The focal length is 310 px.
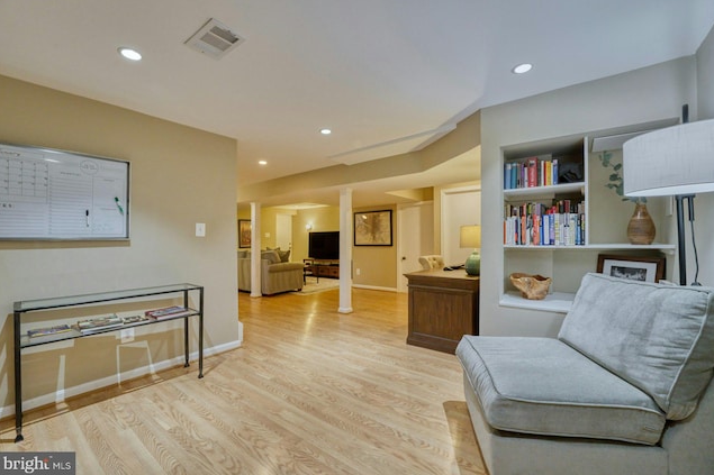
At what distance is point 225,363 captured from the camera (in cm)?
281

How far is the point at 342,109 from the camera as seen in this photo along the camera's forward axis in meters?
2.54

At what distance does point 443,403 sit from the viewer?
210cm

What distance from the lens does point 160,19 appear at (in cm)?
148

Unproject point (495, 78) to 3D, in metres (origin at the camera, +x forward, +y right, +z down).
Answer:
(2.07, 0.93, -1.08)

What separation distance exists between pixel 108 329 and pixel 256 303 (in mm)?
3319

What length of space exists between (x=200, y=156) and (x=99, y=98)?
2.71ft

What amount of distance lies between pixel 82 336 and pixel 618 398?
113 inches

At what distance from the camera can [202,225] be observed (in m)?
2.94

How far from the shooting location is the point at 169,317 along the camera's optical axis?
2359mm

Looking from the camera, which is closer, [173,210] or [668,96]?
[668,96]

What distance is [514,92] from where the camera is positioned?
227 cm

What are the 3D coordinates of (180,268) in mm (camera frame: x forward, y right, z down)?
(2791, -1607, 287)

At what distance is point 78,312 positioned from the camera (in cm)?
223

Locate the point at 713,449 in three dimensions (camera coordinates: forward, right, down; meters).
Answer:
(1.14, 1.33, 0.79)

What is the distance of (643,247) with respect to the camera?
2.01 meters

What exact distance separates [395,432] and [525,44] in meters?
2.34

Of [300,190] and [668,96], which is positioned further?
[300,190]

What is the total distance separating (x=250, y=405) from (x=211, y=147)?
7.73 ft

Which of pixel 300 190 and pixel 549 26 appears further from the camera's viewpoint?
pixel 300 190

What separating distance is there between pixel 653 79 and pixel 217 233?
360 cm

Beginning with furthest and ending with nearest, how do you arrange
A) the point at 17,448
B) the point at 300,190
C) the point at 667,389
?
the point at 300,190 → the point at 17,448 → the point at 667,389

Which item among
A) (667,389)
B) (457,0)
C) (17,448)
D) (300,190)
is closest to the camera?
(667,389)
